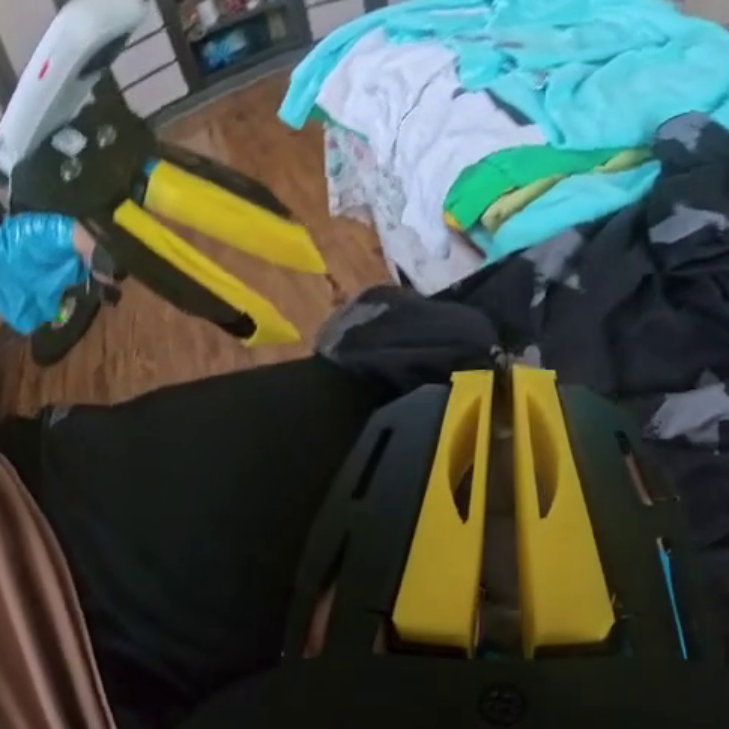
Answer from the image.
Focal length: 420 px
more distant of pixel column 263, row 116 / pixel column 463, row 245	pixel column 263, row 116
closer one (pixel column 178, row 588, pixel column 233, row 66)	pixel column 178, row 588
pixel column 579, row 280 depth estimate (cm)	29.8
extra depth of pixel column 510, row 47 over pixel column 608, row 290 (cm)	16.2
